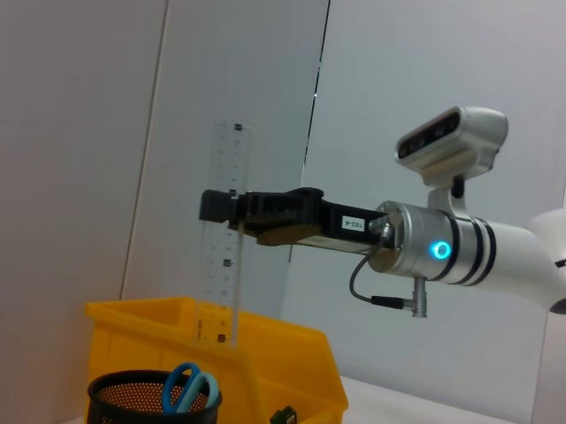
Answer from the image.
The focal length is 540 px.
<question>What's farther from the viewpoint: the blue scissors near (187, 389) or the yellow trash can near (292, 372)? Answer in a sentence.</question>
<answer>From the camera's viewpoint, the farther of the blue scissors near (187, 389) and the yellow trash can near (292, 372) is the yellow trash can.</answer>
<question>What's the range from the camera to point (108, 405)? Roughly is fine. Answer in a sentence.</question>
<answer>Point (108, 405) sits 307 millimeters from the camera.</answer>
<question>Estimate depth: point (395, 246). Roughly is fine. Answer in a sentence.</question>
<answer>Measured from the camera, point (395, 246) is 395 millimeters away.</answer>
